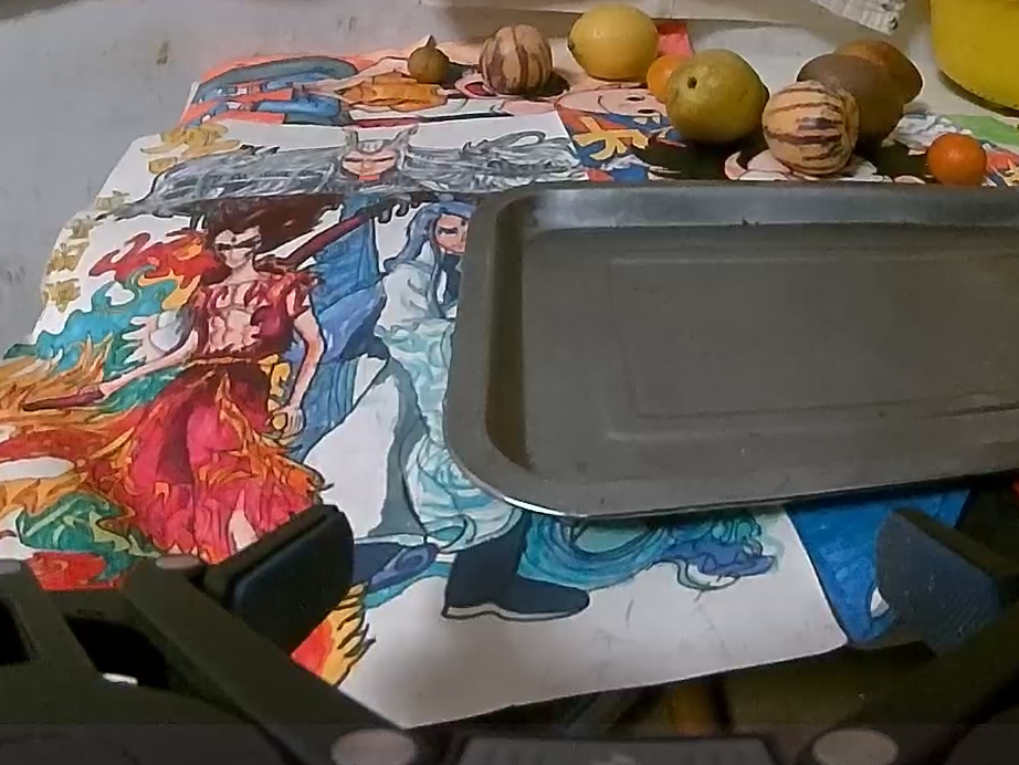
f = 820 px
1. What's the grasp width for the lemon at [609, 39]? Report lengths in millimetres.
63 mm
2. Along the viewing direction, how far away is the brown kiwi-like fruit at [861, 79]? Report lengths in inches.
17.5 in
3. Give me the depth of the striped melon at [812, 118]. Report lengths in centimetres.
40.4 cm
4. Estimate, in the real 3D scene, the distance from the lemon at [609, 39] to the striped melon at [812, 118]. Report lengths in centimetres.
19.6 cm
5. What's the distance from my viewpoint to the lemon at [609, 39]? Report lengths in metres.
0.543 m
